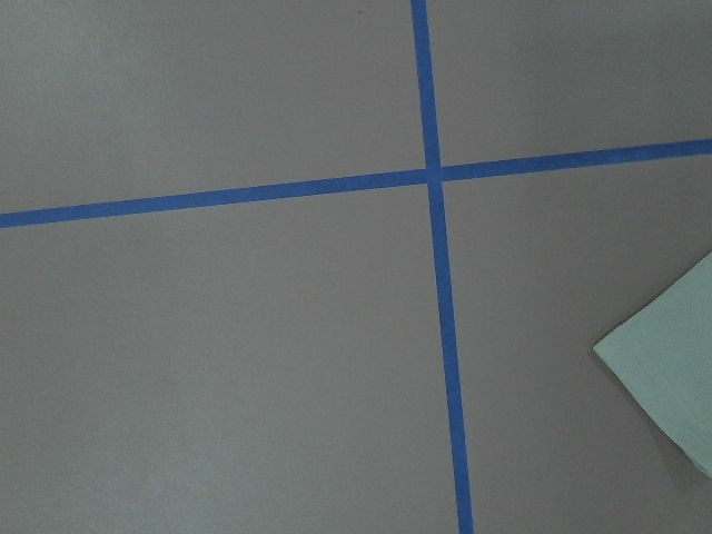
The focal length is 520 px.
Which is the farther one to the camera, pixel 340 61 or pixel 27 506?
pixel 27 506

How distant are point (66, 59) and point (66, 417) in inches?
10.01

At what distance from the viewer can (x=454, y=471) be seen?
14.11 inches

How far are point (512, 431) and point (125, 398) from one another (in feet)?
0.90

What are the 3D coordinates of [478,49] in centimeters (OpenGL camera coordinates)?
(8.1, 14.6, -34.3)

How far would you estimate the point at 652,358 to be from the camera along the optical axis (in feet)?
1.13

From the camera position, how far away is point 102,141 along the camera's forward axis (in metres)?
0.36

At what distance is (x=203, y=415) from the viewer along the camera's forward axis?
0.37m

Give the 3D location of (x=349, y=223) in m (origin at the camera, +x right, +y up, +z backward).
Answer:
(-0.005, 0.032, -0.354)

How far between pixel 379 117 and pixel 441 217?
0.08 meters

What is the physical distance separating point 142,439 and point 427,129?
0.30 metres

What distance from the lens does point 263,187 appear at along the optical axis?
0.36 m

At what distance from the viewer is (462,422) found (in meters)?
0.36

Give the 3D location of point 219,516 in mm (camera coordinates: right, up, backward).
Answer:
(-98, -176, -370)

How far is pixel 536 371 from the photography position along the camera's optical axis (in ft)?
1.15

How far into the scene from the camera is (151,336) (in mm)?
366

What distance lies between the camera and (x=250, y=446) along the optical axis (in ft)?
1.20

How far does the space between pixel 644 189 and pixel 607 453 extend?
0.588ft

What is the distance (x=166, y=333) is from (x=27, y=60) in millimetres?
214

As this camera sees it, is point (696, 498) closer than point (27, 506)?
Yes
